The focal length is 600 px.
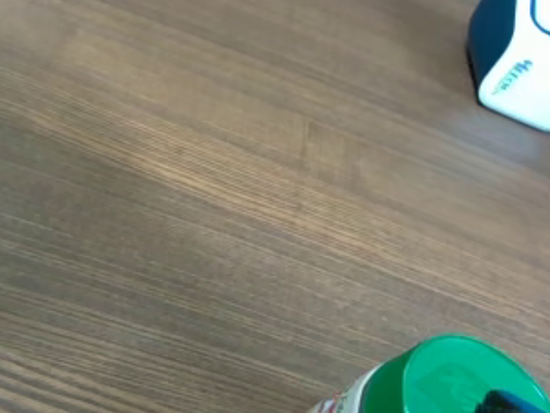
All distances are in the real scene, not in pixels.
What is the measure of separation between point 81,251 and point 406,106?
0.950 ft

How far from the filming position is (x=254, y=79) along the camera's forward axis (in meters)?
0.41

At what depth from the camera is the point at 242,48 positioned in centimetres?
42.1

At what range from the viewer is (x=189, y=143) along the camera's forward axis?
341mm

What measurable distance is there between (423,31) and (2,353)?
460 millimetres

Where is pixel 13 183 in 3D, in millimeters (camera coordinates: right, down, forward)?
(-126, -11, 271)

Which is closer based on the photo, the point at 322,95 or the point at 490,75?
the point at 322,95

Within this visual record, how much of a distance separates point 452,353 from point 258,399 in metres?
0.09

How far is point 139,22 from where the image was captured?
388 mm

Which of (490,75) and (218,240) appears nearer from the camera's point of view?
(218,240)

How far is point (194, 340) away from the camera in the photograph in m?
0.27

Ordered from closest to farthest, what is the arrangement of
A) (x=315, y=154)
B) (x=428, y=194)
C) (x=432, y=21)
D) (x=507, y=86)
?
(x=315, y=154), (x=428, y=194), (x=507, y=86), (x=432, y=21)

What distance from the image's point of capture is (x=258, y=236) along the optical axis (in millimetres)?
322

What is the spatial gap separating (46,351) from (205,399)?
0.07 meters

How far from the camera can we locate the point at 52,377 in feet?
0.74

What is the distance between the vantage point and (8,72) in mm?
311

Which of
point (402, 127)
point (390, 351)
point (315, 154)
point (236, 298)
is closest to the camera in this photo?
point (236, 298)

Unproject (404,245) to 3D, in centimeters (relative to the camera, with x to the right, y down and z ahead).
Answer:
(7.5, 2.4, 37.2)

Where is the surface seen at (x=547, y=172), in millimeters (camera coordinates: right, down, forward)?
(205, -26, 497)

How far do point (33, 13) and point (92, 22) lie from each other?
0.122 feet

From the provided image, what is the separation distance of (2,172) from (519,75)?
39.5 cm

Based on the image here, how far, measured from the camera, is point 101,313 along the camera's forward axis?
0.831 ft

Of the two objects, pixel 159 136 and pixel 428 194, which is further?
pixel 428 194
